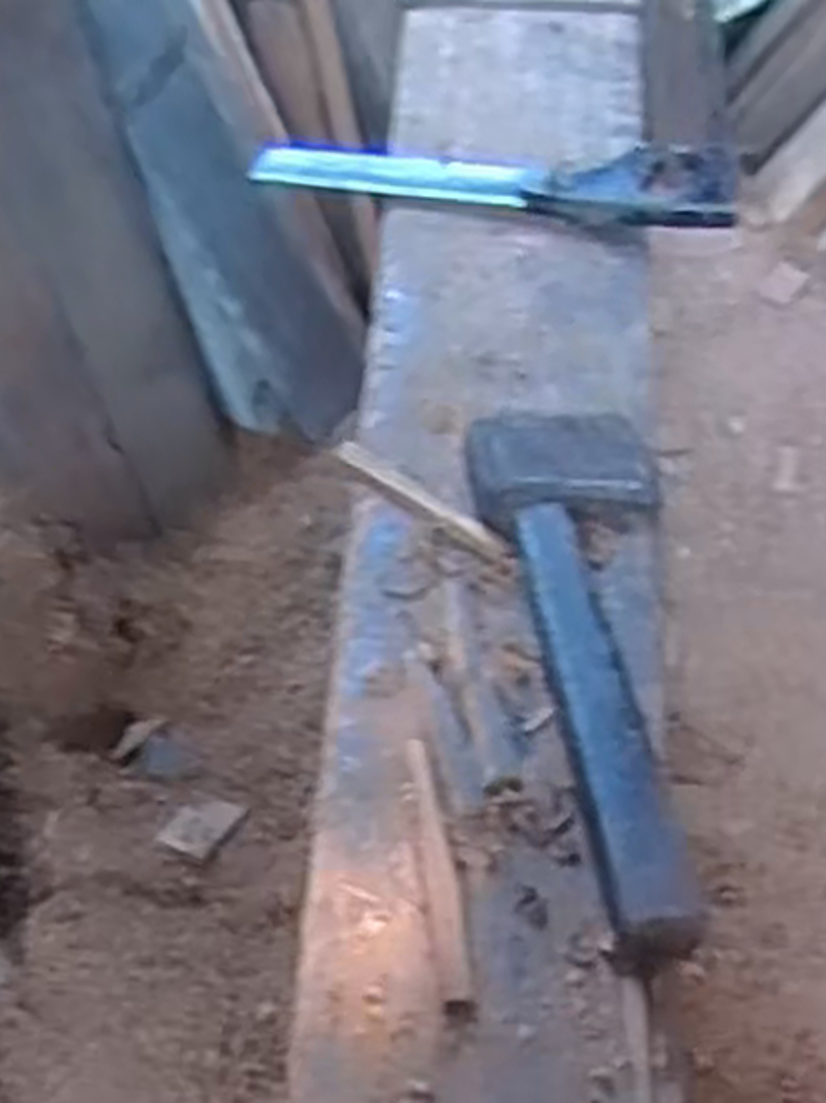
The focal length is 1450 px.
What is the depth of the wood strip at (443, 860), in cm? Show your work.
Edges: (423, 742), (458, 1011)
Real span ≈ 13.2 cm
Apparent span = √((458 - 423)² + (1011 - 742)²) = 271 px
Depth = focal length × real span / apparent span = 1450 × 13.2 / 271 = 70.6 cm
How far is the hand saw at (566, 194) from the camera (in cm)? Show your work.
Edges: (248, 173), (734, 188)
Real span ≈ 35.1 cm
Apparent span = √((734 - 248)² + (188 - 173)²) = 486 px
Depth = focal length × real span / apparent span = 1450 × 35.1 / 486 = 104.7 cm
